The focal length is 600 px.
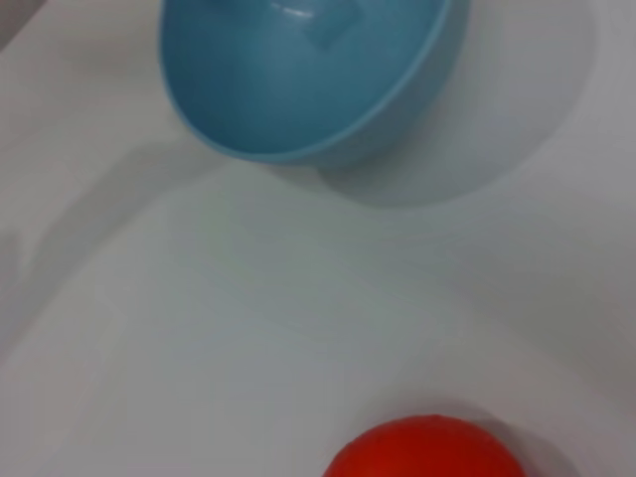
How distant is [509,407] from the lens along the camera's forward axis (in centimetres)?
25.0

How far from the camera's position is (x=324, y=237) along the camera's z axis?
12.76 inches

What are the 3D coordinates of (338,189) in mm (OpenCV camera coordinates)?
(8, -28, 331)

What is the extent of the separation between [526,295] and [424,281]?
0.05 m

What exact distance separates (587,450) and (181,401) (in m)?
0.20

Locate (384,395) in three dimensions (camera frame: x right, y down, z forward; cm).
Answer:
(2.7, 7.1, 27.5)

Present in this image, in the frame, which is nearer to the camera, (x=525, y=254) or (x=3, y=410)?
(x=525, y=254)

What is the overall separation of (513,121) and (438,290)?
92 mm

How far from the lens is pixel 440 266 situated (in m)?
0.29

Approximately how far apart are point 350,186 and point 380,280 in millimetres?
59

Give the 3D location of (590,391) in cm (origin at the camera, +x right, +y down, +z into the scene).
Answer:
(10.4, 5.9, 23.9)

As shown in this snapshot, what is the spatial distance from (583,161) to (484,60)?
3.17 inches

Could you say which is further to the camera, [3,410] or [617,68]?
[3,410]

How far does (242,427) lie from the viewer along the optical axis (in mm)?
302

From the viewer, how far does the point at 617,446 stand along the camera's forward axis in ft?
0.75

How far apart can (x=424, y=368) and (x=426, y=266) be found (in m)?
0.05

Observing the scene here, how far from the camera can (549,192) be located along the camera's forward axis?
0.28 m

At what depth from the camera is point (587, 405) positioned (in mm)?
237

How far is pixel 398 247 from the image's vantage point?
301 millimetres

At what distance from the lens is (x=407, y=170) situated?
0.32 meters
